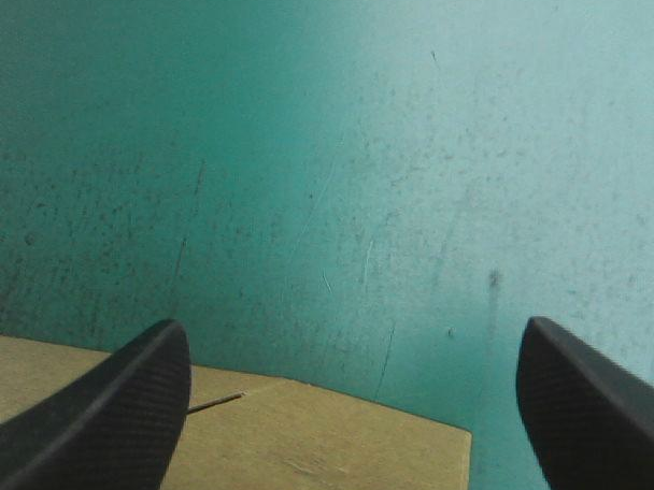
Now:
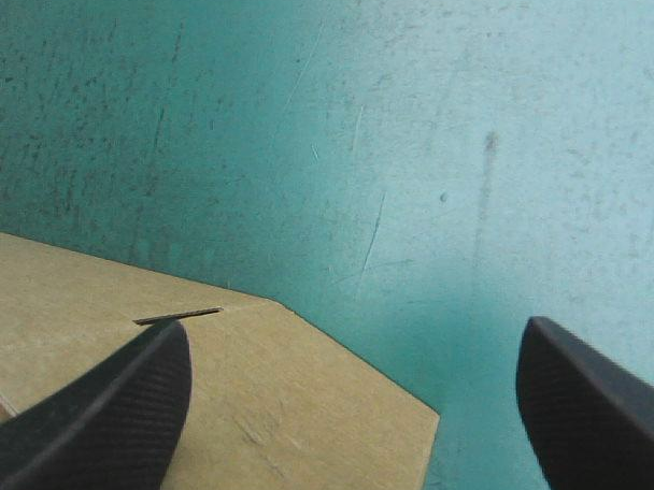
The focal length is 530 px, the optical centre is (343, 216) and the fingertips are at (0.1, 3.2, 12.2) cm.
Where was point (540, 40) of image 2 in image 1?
[537, 185]
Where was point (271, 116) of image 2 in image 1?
[286, 247]
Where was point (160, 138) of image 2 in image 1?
[182, 265]
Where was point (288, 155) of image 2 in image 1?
[302, 285]
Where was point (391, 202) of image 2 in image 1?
[400, 335]
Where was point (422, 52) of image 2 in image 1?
[426, 192]
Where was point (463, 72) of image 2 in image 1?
[465, 212]
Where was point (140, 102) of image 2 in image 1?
[163, 231]
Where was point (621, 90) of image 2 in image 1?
[616, 235]
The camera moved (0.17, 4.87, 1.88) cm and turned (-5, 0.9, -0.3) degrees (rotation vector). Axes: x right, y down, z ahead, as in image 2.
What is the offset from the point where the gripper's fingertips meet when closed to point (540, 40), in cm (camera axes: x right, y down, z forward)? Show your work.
Match in image 1: (537, 185)
Lens distortion: small
With the camera's turn undone = (537, 185) rotated by (5, -0.9, 0.3) degrees = (530, 140)
Shift in y = 140 - 40 = 100 px
Pixels from centre = 140 - 216 = -76 px
Depth = (focal length * move down - pixels from centre * move ahead) / shift = (530 * 4.87 - (-76) * 1.88) / 100 = (2581.1 - (-142.88)) / 100 = 2723.98 / 100 = 27.2 cm
Right of the camera = (x - centre x) * depth / focal length = (540 - 343) * 27.2 / 530 = 10.1 cm
Down from the camera = (y - centre y) * depth / focal length = (40 - 216) * 27.2 / 530 = -9.0 cm
Offset = (right, down, depth) - fingertips = (10.1, -9.0, 27.2) - (0.1, 3.2, 12.2) = (10.0, -12.2, 15.0) cm
If I closed now, would that point be between the fingertips? no
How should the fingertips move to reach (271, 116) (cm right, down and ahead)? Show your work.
Match in image 1: (286, 247)
Lens distortion: small
With the camera's turn undone = (286, 247) rotated by (5, -0.9, 0.3) degrees = (278, 200)
Shift in y = 200 - 116 = 84 px
Pixels from centre = 200 - 216 = -16 px
Depth = (focal length * move down - pixels from centre * move ahead) / shift = (530 * 4.87 - (-16) * 1.88) / 84 = (2581.1 - (-30.08)) / 84 = 2611.18 / 84 = 31.1 cm
Right of the camera = (x - centre x) * depth / focal length = (271 - 343) * 31.1 / 530 = -4.2 cm
Down from the camera = (y - centre y) * depth / focal length = (116 - 216) * 31.1 / 530 = -5.9 cm
Offset = (right, down, depth) - fingertips = (-4.2, -5.9, 31.1) - (0.1, 3.2, 12.2) = (-4.3, -9.1, 18.9) cm
If I closed now, would that point be between the fingertips? no
